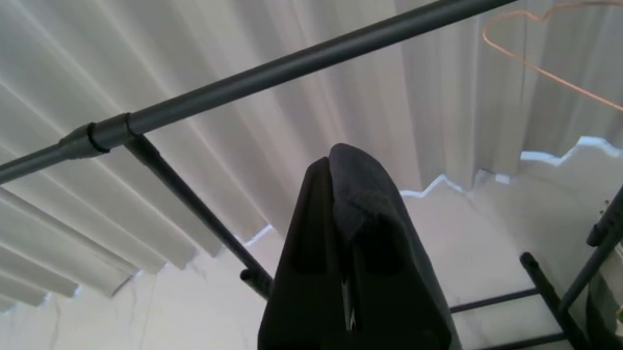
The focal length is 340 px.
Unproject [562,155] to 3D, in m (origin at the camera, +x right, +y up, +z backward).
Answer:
(1.023, 0.081, -1.395)

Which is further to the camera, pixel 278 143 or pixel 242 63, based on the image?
pixel 278 143

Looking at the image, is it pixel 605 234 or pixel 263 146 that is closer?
pixel 605 234

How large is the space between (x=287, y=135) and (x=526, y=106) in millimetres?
806

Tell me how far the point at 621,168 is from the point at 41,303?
272.5 centimetres

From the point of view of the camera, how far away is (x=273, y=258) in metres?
1.507

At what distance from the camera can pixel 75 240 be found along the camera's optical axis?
4.586ft

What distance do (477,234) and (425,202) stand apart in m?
0.240

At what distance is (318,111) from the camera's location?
1.126m

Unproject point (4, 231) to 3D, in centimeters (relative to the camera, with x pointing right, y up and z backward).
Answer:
(-118.0, -21.6, -126.1)

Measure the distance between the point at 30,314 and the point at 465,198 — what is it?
2.203 metres

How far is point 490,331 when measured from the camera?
1.098m

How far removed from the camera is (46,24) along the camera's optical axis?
786 millimetres

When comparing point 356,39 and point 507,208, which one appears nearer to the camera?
point 356,39

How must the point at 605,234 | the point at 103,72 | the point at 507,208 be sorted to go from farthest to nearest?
the point at 507,208 → the point at 103,72 → the point at 605,234

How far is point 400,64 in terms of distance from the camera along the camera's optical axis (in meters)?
1.009

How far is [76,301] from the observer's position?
1.667m

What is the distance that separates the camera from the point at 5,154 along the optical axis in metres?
1.033

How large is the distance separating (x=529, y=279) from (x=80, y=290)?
2.020m

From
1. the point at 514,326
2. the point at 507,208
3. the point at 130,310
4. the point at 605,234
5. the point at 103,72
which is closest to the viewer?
the point at 605,234

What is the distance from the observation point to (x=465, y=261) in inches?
49.75

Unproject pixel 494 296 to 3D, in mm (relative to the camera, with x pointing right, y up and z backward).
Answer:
(625, -416, -1159)

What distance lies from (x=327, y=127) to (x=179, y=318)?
41.29 inches
